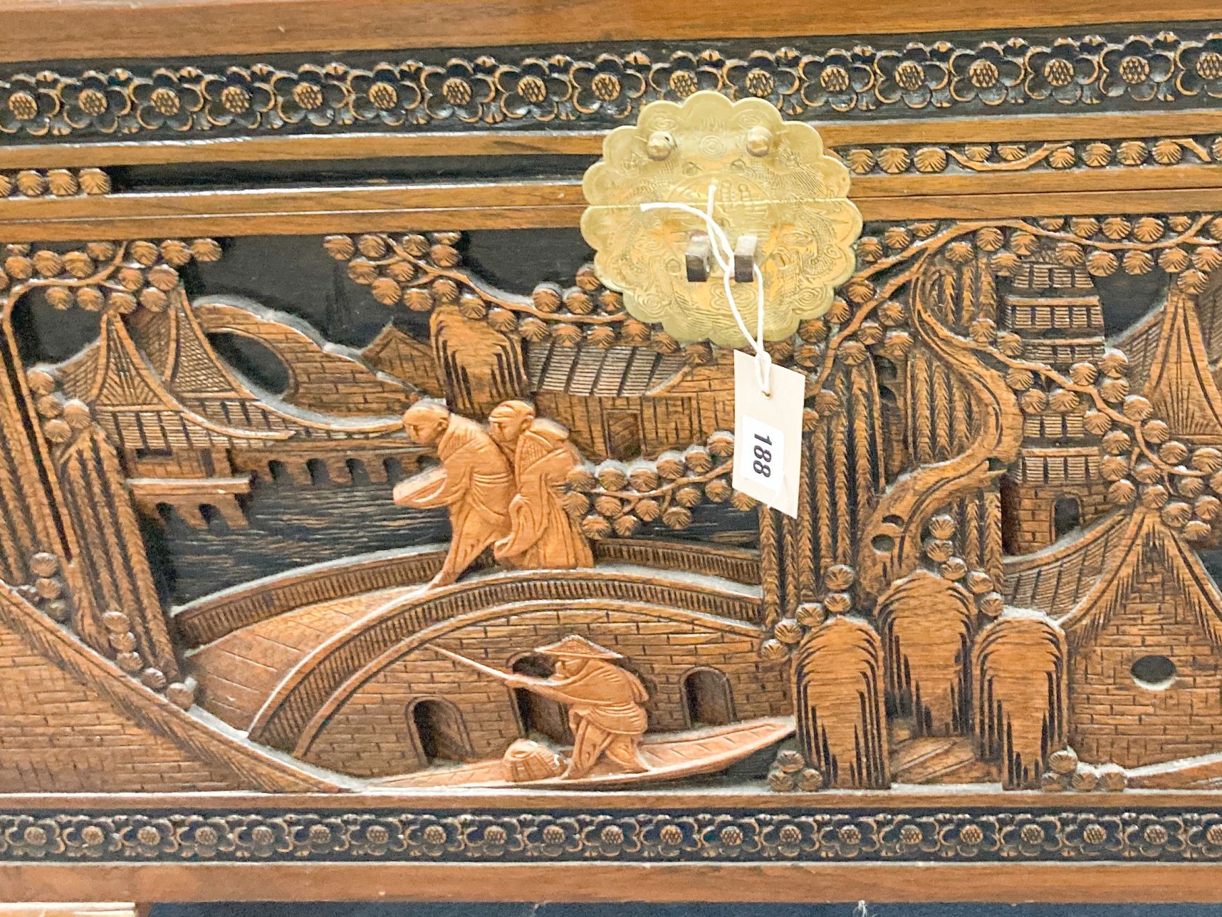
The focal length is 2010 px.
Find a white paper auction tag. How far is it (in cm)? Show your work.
Position in the image: (767, 433)
Endpoints: (752, 356), (773, 508)
Apparent span = sqrt((773 - 752)^2 + (508 - 356)^2) = 153 px
Real span ≈ 7.2 cm
Depth = focal length * real span / apparent span = 2010 * 7.2 / 153 = 94.6 cm
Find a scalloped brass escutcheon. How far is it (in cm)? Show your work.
Position in the image: (745, 202)
Endpoints: (583, 187), (854, 239)
Apparent span = sqrt((854 - 583)^2 + (239 - 187)^2) = 276 px
Real span ≈ 12.6 cm
Depth = focal length * real span / apparent span = 2010 * 12.6 / 276 = 91.8 cm
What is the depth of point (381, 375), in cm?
96.4
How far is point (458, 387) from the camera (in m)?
0.96
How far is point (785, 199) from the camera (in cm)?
91.7
